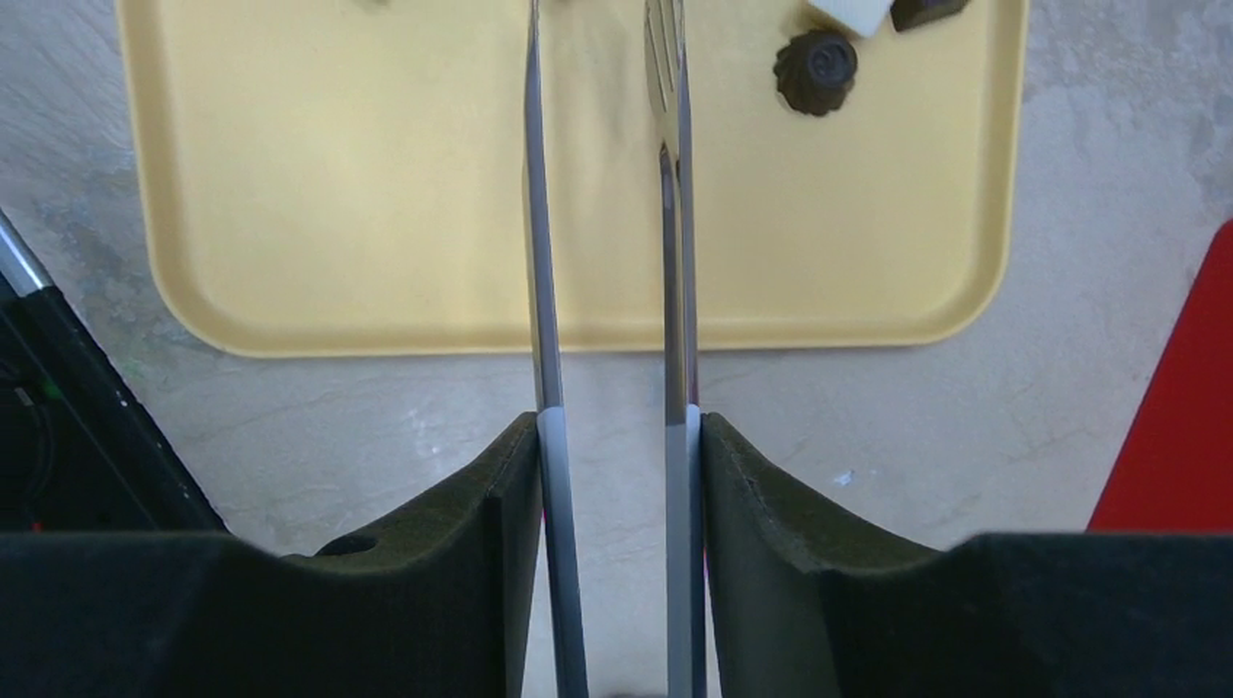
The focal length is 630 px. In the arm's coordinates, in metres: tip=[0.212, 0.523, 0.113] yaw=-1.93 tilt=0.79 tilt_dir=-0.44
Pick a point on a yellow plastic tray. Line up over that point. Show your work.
Yellow plastic tray: pixel (291, 175)
Where the gripper would land: (602, 370)
Error right in the picture ≈ -0.111 m
Error up in the picture ≈ 0.071 m
Picture right, in the arm's axes = (cos(yaw), sin(yaw)) = (cos(-1.93), sin(-1.93)) = (-0.352, -0.936)
Picture up, in the arm's axes = (-sin(yaw), cos(yaw)) = (0.936, -0.352)
Move = error right × picture right + error up × picture up = -0.111 × (-0.352, -0.936) + 0.071 × (0.936, -0.352) = (0.106, 0.079) m
New position = tip + move = (0.212, 0.523) + (0.106, 0.079) = (0.318, 0.602) m
Distance to move = √(0.106² + 0.079²) = 0.132 m
Lined up already (within 0.02 m)? 0.132 ≥ 0.02, so no
